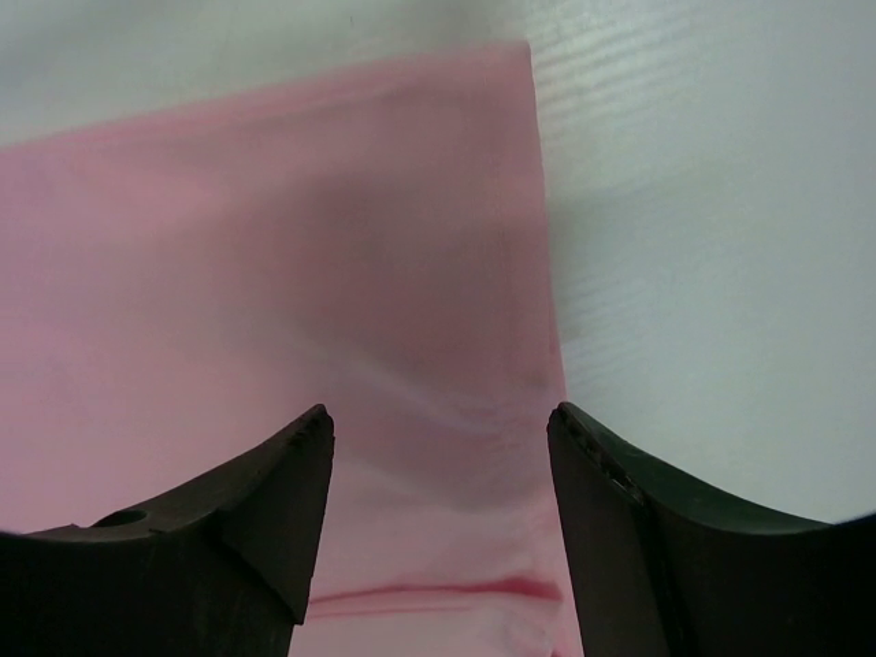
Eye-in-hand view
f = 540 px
- Sideways adjustment for the pink cloth located at <226, 266>? Roughly is fine.
- 6 cm left to line up with the pink cloth located at <226, 266>.
- camera to the pink cloth located at <226, 266> distance pls
Roughly is fine.
- Around 16 cm.
